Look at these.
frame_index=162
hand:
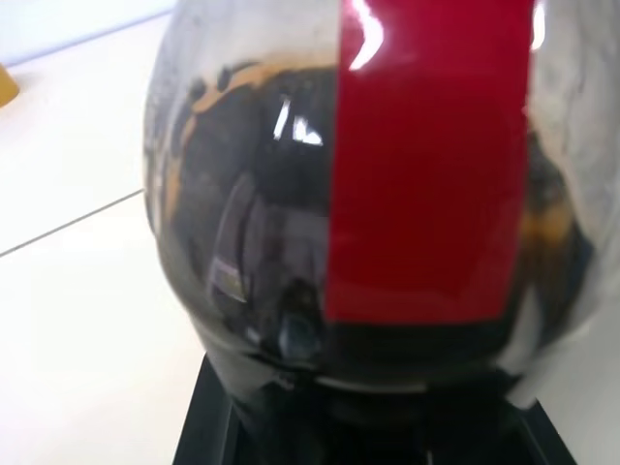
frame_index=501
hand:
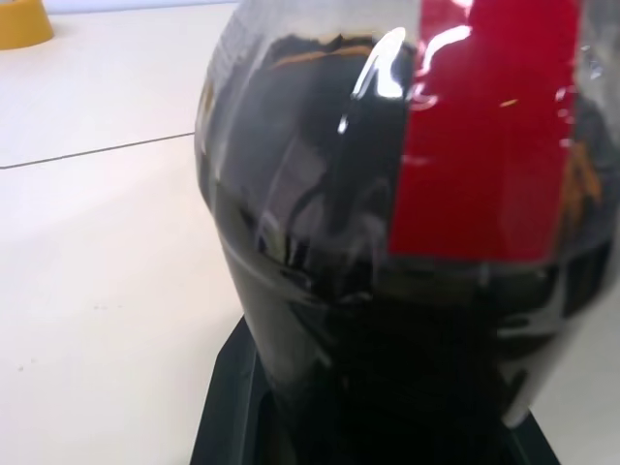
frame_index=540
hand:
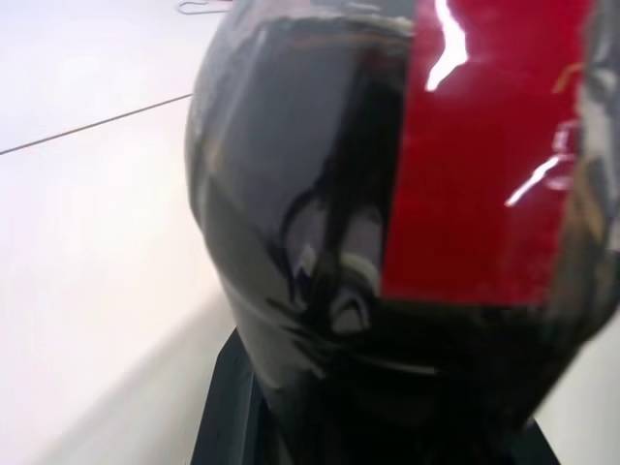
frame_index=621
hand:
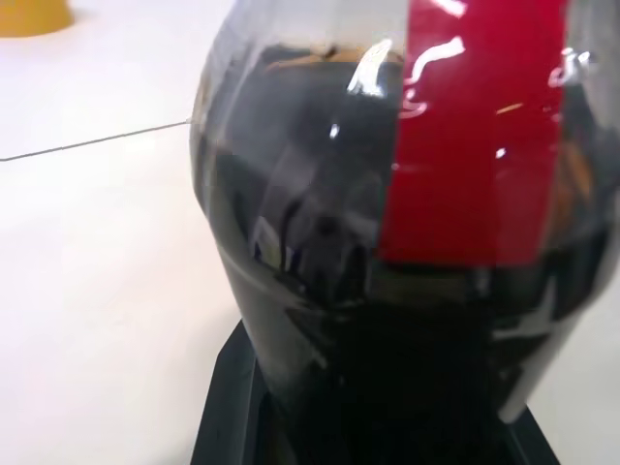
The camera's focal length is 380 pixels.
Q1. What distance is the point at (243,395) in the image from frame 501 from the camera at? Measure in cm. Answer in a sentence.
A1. As far as I can tell, the point at (243,395) in the image from frame 501 is 6.5 cm from the camera.

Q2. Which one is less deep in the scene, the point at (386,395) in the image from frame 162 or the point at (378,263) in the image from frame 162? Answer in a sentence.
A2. Of the point at (386,395) in the image from frame 162 and the point at (378,263) in the image from frame 162, the lower depth value goes to the point at (386,395) in the image from frame 162.

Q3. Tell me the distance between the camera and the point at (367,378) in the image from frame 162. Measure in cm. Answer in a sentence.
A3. The point at (367,378) in the image from frame 162 appears at a camera distance of 7.6 cm.

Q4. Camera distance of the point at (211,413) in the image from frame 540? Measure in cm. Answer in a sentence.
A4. In camera coordinates, the point at (211,413) in the image from frame 540 has a depth of 6.7 cm.

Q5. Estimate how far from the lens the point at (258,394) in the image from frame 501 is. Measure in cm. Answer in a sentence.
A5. The point at (258,394) in the image from frame 501 has a depth from the camera of 6.5 cm.

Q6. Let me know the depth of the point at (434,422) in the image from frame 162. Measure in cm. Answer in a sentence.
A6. In camera coordinates, the point at (434,422) in the image from frame 162 has a depth of 7.1 cm.

